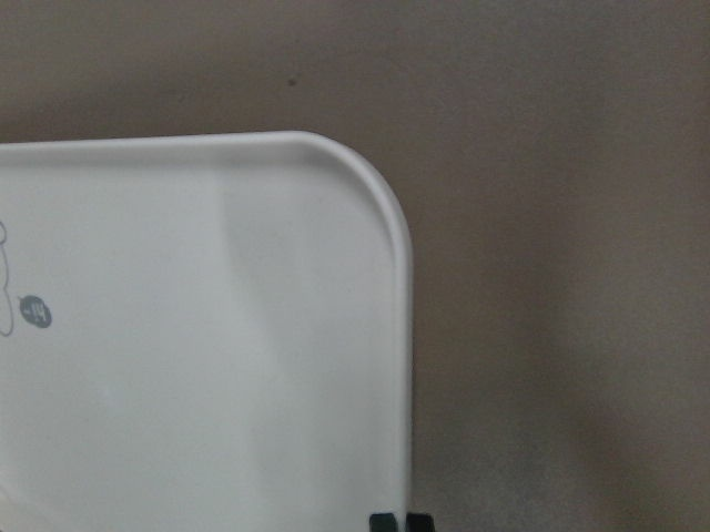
less depth (the spot at pixel (x=293, y=266) vs the spot at pixel (x=469, y=349)):
The spot at pixel (x=293, y=266).
camera-to-spot at pixel (x=645, y=41) distance:
7.2 in.
the spot at pixel (x=353, y=472) camera depth:
7.5 in.
the spot at pixel (x=90, y=341) distance from lens:
8.8 in.
